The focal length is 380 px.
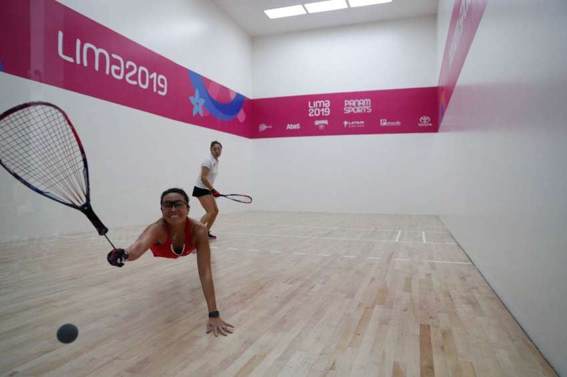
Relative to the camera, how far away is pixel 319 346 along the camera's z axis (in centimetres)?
121

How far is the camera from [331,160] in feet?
23.5

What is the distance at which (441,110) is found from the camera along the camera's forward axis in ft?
18.5

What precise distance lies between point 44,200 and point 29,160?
1434 millimetres

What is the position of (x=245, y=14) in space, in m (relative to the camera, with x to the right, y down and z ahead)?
(-0.67, -3.11, 6.78)

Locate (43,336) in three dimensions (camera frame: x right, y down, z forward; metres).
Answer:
(-0.81, 0.50, 1.28)

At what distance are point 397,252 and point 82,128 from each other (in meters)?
3.20

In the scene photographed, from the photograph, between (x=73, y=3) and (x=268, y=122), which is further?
(x=268, y=122)

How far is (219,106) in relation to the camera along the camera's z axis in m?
6.51

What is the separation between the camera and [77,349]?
1.18m

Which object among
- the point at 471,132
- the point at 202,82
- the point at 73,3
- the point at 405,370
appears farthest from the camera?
the point at 202,82

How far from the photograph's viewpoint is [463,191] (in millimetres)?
2934

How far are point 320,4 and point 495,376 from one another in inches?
256

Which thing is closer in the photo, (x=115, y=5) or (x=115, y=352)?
(x=115, y=352)

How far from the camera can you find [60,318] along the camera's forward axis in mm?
1462

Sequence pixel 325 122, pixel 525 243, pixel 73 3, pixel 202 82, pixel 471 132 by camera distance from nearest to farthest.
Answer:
pixel 525 243 < pixel 471 132 < pixel 73 3 < pixel 202 82 < pixel 325 122

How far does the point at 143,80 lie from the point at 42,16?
1429 mm

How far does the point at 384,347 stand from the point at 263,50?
7.35 meters

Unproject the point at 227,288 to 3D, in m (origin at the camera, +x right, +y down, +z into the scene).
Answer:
(-0.28, 0.50, 1.90)

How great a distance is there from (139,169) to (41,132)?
2.42 meters

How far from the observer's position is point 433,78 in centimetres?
668

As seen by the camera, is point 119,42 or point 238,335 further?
point 119,42

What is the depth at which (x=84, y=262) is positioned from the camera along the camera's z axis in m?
2.46
